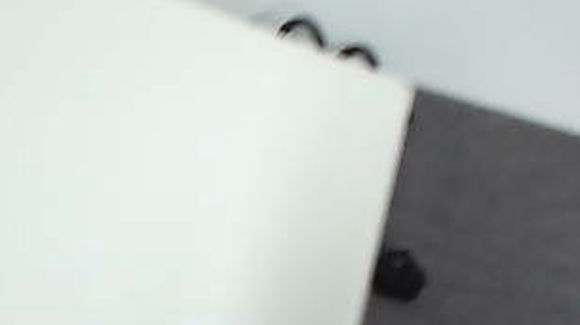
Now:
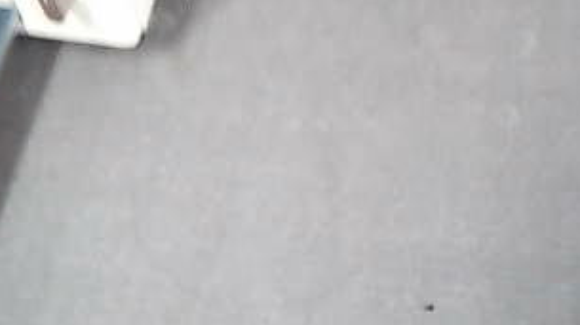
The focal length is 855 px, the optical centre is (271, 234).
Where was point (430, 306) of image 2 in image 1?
out of view
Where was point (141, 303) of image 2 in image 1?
out of view
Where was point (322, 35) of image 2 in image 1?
out of view
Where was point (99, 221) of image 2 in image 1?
out of view
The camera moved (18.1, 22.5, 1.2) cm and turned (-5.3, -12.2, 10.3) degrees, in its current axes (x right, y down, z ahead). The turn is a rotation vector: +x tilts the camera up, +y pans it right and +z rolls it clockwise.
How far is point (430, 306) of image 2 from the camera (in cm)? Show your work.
In image 1: out of view, so can't triangulate
Depth: about 41.7 cm
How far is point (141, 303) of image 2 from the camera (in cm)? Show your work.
In image 1: out of view, so can't triangulate
Depth: about 42.2 cm
